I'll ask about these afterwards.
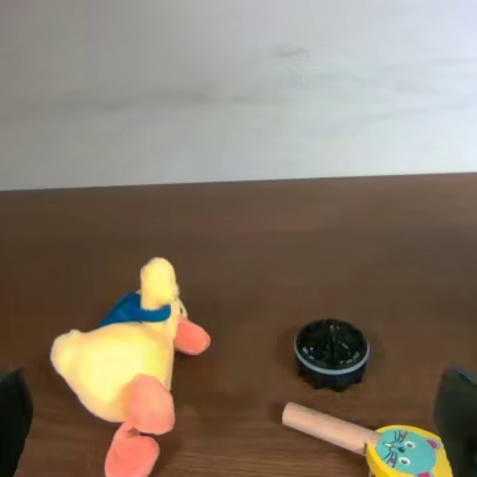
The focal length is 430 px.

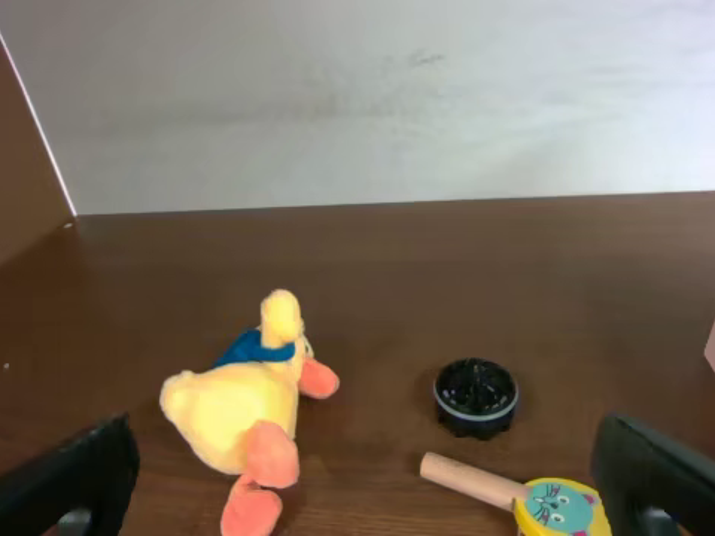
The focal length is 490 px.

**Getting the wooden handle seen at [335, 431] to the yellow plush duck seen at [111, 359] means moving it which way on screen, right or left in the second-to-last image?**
Left.

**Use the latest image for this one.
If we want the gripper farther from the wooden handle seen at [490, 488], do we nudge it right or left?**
Left.

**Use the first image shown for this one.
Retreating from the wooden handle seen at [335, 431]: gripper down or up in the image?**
Up.

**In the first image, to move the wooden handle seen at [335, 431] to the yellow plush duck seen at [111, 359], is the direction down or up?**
Up.

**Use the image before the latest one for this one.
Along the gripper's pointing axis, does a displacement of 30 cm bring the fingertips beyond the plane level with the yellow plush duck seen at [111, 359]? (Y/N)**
Y.

